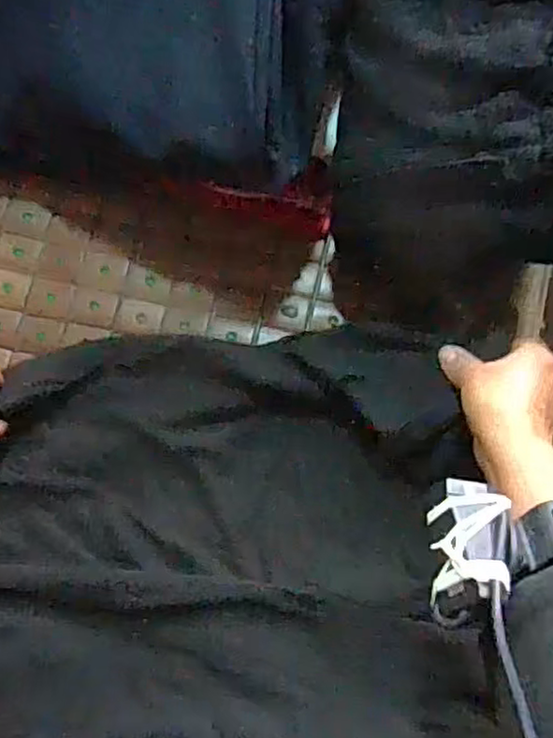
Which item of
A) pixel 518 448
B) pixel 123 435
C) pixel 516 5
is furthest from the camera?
pixel 123 435

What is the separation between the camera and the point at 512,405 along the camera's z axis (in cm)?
40.4

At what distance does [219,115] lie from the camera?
1.794ft

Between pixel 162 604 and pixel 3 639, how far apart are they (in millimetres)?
121

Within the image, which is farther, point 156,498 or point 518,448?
point 156,498

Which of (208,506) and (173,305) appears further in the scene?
(173,305)

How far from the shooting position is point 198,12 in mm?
531

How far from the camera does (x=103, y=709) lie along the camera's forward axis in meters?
0.47

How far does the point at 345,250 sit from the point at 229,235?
0.10m

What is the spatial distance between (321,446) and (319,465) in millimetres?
15

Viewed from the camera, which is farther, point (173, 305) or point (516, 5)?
point (173, 305)

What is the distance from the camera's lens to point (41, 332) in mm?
546

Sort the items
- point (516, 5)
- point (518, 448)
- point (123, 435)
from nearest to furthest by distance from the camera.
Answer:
point (518, 448) → point (516, 5) → point (123, 435)

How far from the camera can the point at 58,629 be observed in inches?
19.14

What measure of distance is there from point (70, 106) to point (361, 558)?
0.42 m

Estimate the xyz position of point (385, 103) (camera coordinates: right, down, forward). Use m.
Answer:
(0.076, -0.180, 0.486)

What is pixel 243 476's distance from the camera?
50.1cm

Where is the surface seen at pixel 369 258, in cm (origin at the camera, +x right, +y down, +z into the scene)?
(7.0, -8.2, 52.2)

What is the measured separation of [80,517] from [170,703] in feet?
0.49

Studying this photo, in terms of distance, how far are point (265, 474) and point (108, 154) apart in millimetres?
290

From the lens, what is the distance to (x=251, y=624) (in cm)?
47.4

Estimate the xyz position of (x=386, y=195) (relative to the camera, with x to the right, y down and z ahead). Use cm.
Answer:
(8.0, -12.3, 50.3)

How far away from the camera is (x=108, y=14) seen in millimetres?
548
